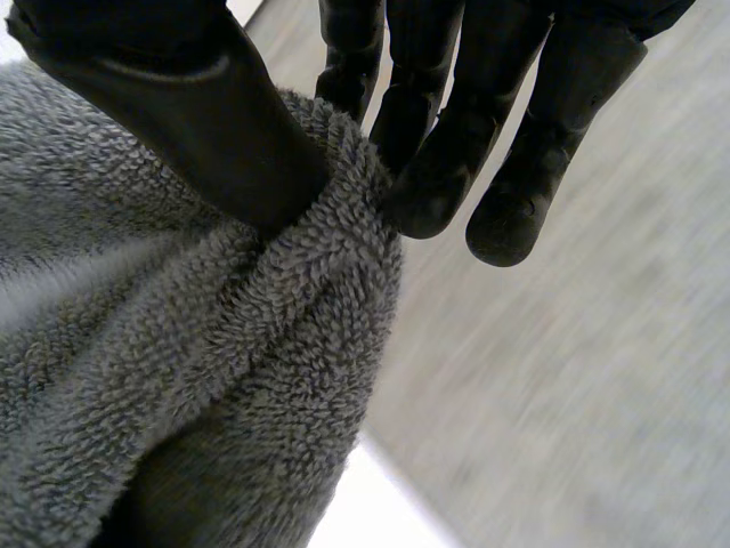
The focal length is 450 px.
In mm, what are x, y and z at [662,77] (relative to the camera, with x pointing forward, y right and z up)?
(531, 360, 231)

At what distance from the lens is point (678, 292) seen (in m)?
0.490

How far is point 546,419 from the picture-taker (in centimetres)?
52.3

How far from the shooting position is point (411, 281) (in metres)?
0.621

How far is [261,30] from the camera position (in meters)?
0.829

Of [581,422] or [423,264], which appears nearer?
[581,422]

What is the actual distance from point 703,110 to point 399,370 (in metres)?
0.474

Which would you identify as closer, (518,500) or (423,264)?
(518,500)

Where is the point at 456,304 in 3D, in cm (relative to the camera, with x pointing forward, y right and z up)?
(59.0, 12.5, -4.4)

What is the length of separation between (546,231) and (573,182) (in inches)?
2.70

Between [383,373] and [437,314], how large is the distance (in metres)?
0.109

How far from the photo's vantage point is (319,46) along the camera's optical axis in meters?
0.764

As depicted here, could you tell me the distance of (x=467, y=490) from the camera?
545mm

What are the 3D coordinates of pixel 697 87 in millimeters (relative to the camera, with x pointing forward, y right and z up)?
(514, 388, 211)

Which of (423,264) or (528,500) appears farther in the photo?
(423,264)

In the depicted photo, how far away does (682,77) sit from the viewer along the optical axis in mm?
522

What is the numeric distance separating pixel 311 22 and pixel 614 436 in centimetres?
77.2

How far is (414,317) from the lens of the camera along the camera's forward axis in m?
0.610

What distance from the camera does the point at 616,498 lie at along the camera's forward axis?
18.98 inches

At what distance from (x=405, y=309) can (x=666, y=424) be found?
32.0 centimetres

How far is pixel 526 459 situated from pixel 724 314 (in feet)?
0.866
